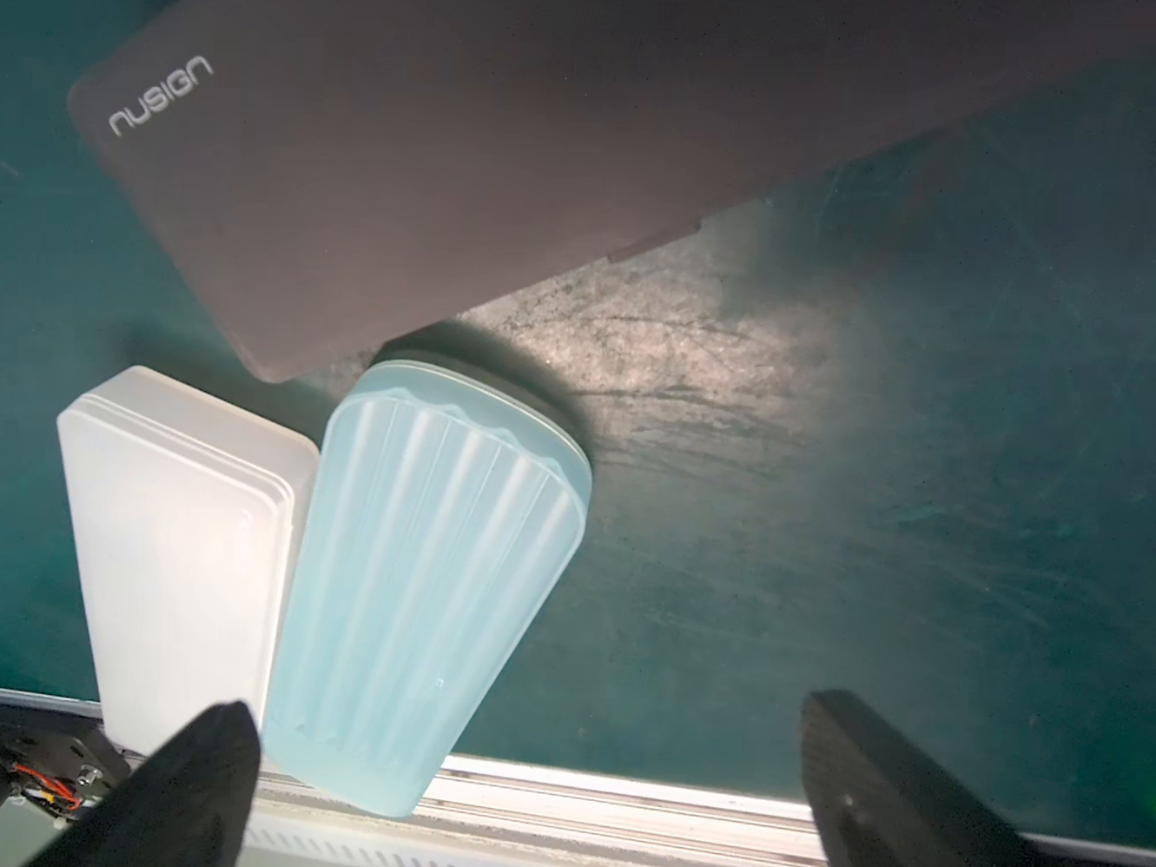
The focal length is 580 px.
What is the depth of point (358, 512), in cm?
17.0
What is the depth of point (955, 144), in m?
0.11
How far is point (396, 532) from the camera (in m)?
0.17
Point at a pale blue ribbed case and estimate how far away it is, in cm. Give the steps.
Location: (445, 524)
Opposite edges: (303, 540), (517, 641)
Span in the image = sqrt((517 - 303)^2 + (641 - 540)^2) = 237 px
Physical span: about 7.2 cm
Distance from the camera = focal length * physical span / span in the image = 580 * 7.2 / 237 = 17.6 cm
